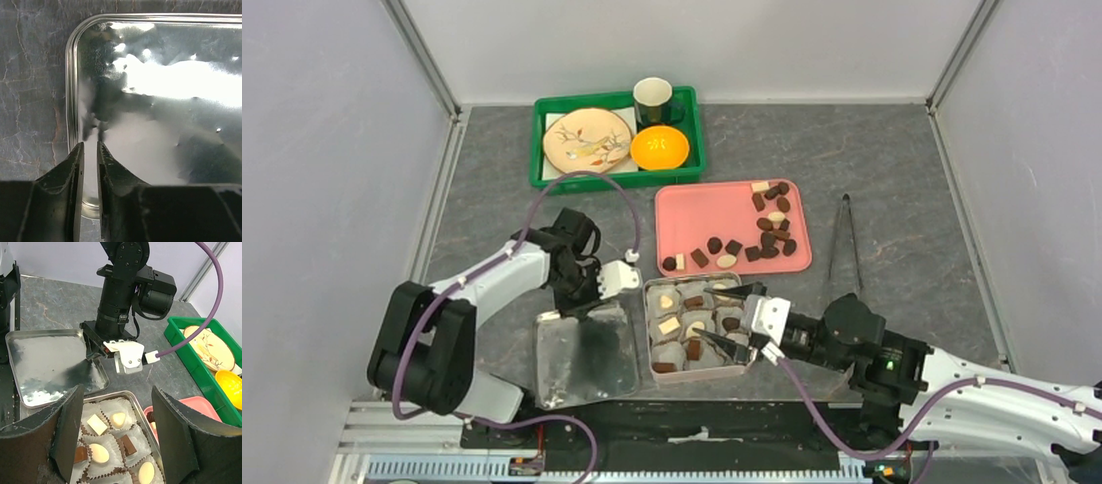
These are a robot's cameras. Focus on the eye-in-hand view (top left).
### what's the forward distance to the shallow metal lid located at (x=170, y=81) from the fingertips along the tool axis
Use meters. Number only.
0.022

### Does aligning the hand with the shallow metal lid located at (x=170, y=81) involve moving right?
yes

